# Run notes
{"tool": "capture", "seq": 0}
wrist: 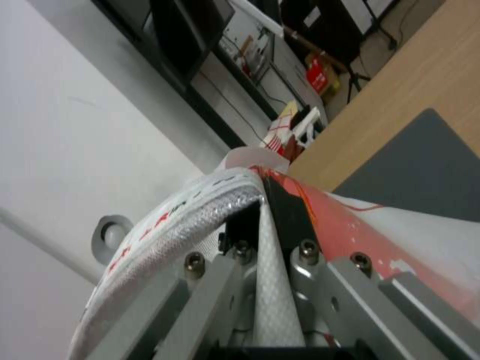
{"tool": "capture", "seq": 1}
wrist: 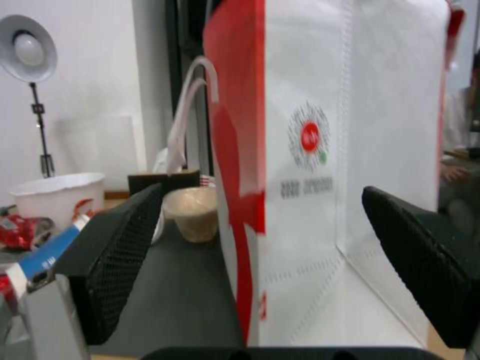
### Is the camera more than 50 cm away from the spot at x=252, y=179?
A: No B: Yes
A

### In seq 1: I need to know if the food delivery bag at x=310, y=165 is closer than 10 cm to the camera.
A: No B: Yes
A

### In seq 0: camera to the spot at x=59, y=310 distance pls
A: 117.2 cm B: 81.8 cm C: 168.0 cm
A

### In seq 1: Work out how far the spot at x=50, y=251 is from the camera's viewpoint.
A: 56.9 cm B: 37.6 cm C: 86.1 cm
B

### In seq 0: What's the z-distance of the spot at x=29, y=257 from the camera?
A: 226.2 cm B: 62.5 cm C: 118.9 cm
C

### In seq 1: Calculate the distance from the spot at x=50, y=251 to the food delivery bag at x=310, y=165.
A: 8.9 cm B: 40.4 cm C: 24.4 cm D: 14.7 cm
B

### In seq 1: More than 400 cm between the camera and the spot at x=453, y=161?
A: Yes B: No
B

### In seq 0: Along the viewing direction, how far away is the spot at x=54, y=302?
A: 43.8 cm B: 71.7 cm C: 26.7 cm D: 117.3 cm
D

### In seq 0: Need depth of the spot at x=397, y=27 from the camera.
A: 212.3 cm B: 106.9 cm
A

